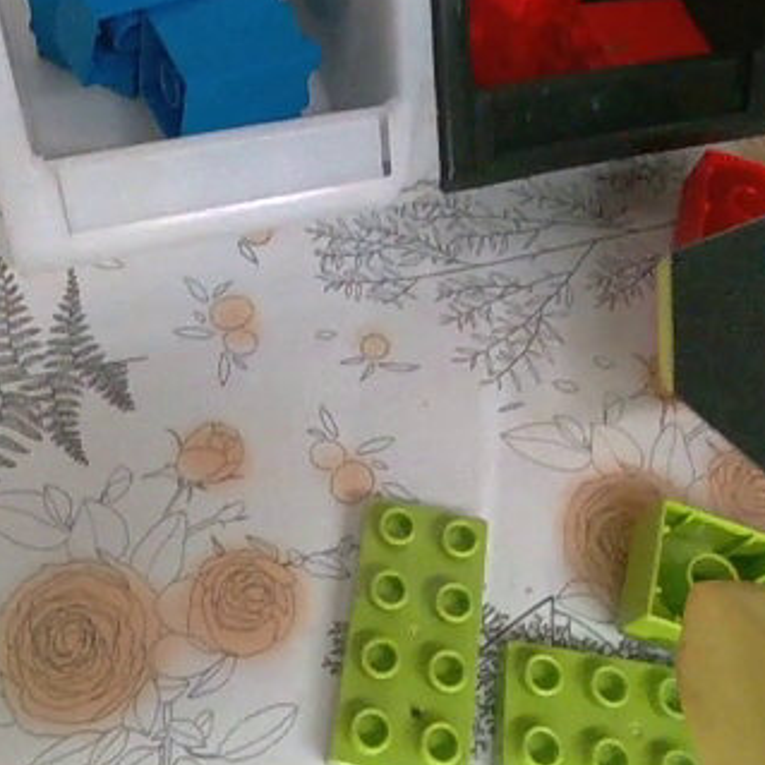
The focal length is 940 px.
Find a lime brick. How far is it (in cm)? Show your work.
Pixel: (416, 612)
Edges: (349, 634), (478, 653)
Span in pixels = √((478 − 349)² + (653 − 634)²) = 130 px
True span ≈ 3.1 cm
Distance = focal length × true span ÷ span in pixels = 940 × 3.1 ÷ 130 = 22.4 cm
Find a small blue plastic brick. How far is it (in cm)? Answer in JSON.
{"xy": [231, 61], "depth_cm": 25.1}
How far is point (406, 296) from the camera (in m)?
0.286
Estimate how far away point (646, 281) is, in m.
0.298
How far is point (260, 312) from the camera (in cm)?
27.7
